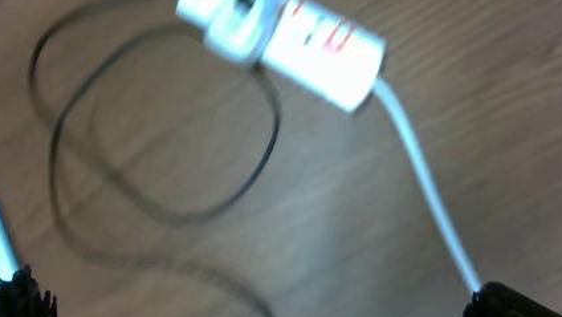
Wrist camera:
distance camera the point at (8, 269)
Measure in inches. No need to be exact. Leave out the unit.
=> 18
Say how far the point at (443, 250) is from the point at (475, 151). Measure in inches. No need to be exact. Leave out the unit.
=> 4
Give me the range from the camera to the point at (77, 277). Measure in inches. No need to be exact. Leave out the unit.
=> 18
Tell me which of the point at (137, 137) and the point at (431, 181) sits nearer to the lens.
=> point at (431, 181)
